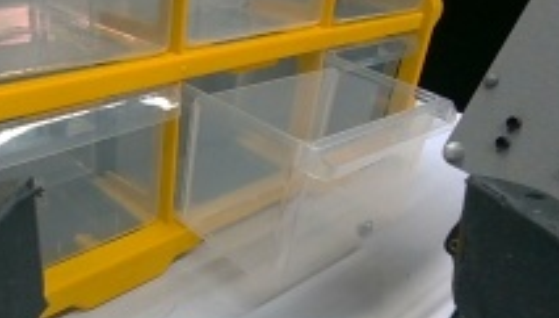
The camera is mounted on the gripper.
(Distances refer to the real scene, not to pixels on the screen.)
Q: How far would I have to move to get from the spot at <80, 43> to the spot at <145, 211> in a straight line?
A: It comes to 4.2 inches.
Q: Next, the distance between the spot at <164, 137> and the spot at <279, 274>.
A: That's roughly 3.5 inches.
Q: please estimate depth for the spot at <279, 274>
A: 11.1 inches.
